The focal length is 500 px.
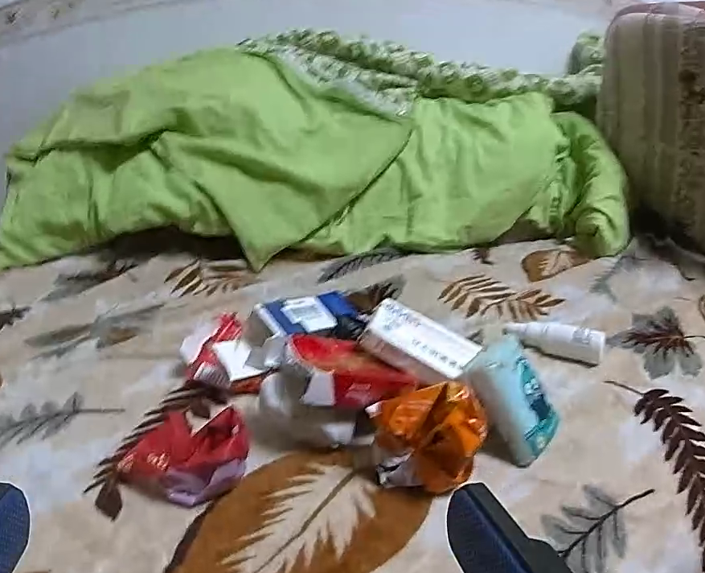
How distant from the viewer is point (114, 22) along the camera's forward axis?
2.753 feet

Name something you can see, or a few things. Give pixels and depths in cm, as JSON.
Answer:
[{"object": "long white box", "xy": [415, 347], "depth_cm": 33.0}, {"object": "green quilt", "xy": [306, 170], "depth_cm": 67.1}, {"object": "leaf-patterned bed blanket", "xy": [290, 556], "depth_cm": 22.0}, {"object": "white spray bottle", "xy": [559, 339], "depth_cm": 43.2}, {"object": "orange foil bag", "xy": [431, 427], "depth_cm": 26.1}, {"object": "crumpled red wrapper", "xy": [190, 451], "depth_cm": 25.3}]

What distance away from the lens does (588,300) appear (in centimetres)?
54.7

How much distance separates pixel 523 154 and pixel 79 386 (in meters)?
0.717

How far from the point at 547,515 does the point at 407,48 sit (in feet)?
2.930

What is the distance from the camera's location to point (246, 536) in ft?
0.759

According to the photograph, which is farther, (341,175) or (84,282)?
(341,175)

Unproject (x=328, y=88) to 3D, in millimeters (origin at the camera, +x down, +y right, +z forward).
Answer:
(-318, -26, 752)

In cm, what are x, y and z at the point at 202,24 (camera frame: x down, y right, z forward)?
(-55.0, -27.5, 88.9)

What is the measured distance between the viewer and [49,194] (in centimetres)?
66.5

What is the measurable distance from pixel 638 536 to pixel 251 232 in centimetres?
55.3

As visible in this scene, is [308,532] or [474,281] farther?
[474,281]

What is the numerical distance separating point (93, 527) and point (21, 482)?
0.076 meters

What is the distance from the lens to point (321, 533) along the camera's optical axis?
0.780 ft

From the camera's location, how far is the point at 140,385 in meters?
0.371

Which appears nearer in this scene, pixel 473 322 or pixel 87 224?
pixel 473 322

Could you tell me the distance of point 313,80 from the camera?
29.94 inches

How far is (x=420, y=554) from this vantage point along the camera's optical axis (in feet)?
0.738
